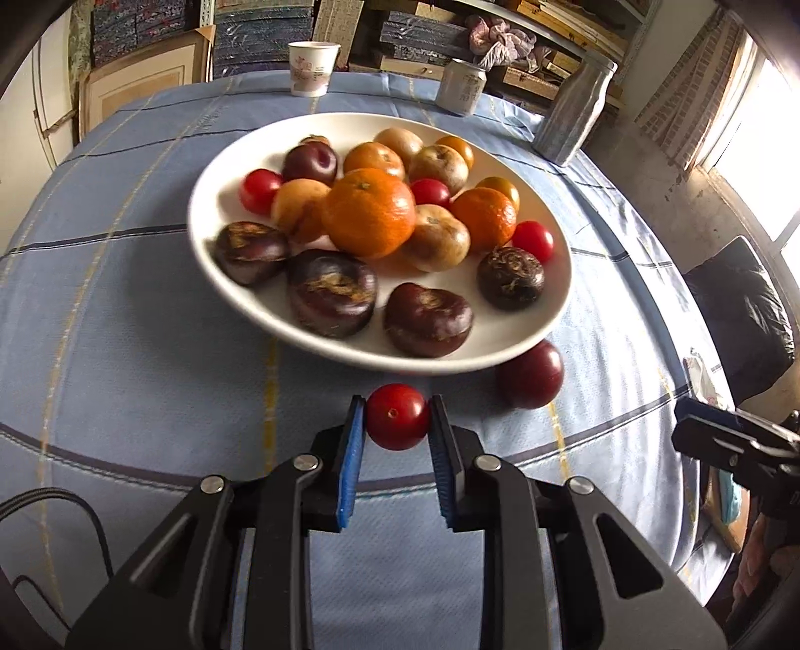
**Give the depth of the small red tomato seen at <398, 418> relative to the camera. Don't use digits.**
eleven centimetres

**Tell me if the small red tomato seen at <398, 418> would slide into a 1 centimetre opening without touching the sides.**
nope

**Between the white plate seen at <501, 337> and the cherry tomato seen at <259, 186>, what's the distance? Don't use digits.**
sixteen centimetres

